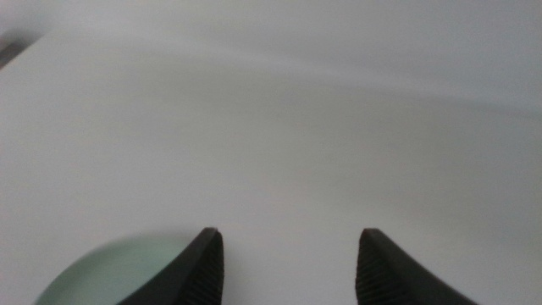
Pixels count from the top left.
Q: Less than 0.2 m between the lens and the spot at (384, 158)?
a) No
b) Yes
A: a) No
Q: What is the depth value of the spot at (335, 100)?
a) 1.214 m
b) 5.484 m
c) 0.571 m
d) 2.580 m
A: c) 0.571 m
